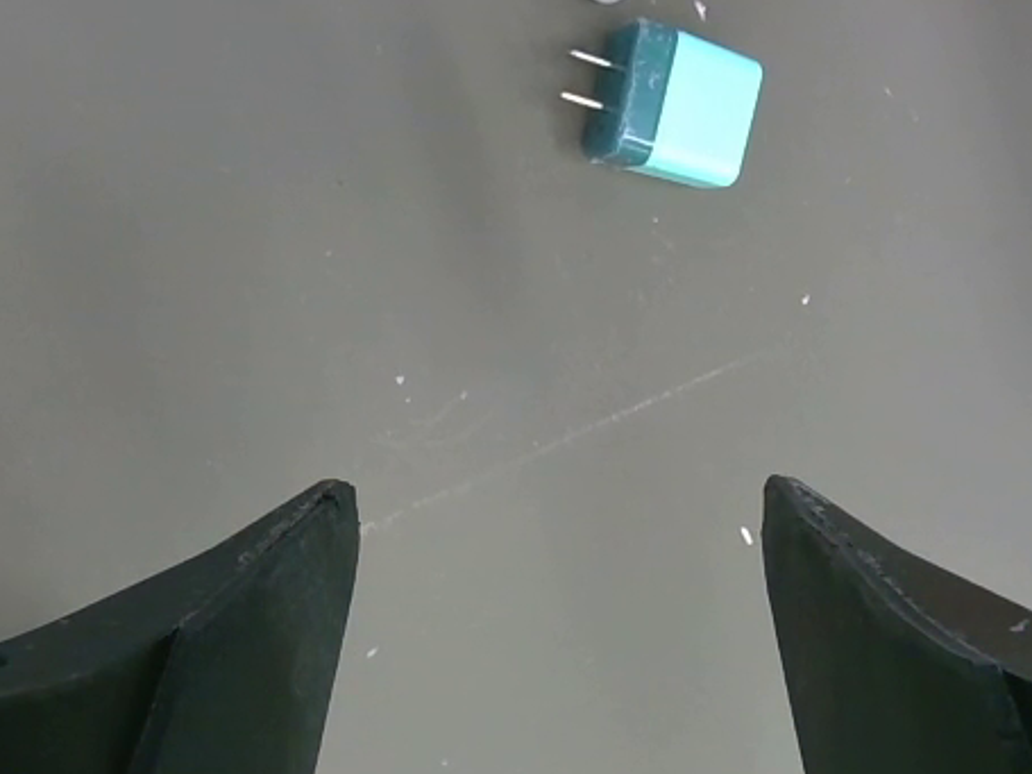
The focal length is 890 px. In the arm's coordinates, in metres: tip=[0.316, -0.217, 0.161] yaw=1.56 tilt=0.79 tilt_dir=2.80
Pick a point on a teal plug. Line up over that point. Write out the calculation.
Teal plug: at (672, 107)
Where the gripper would land: (424, 391)
Offset right in the image: about 0.072 m
Offset up in the image: about 0.087 m
Image right, in the arm's axes = (cos(yaw), sin(yaw)) = (cos(1.56), sin(1.56)) = (0.011, 1.000)
Image up, in the arm's axes = (-sin(yaw), cos(yaw)) = (-1.000, 0.011)
Move = offset right * image right + offset up * image up = 0.072 * (0.011, 1.000) + 0.087 * (-1.000, 0.011) = (-0.086, 0.073) m
New position = tip + move = (0.316, -0.217) + (-0.086, 0.073) = (0.230, -0.144) m
Length of the move = sqrt((-0.086)^2 + 0.073^2) = 0.113 m
Lined up before moving (within 0.02 m)? 0.113 >= 0.02, so no
